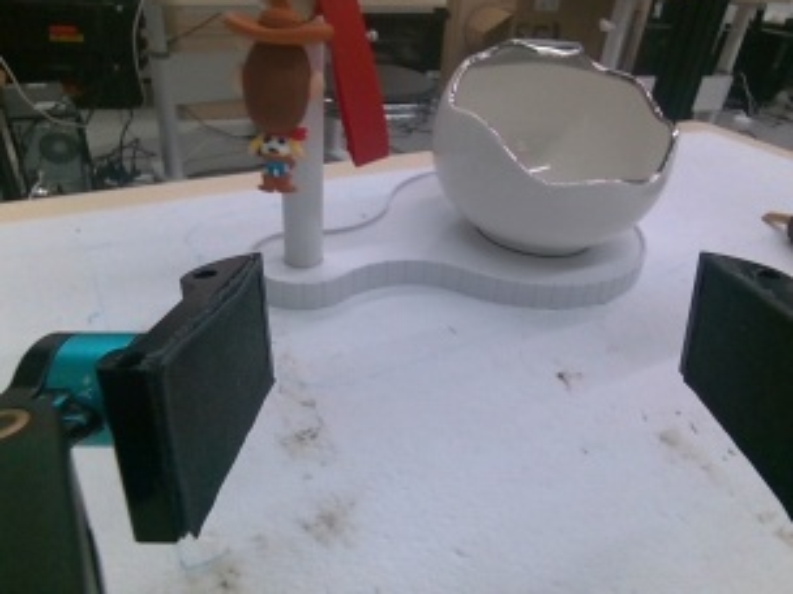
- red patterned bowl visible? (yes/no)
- no
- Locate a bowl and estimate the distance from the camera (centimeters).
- (554, 152), 37.9 cm
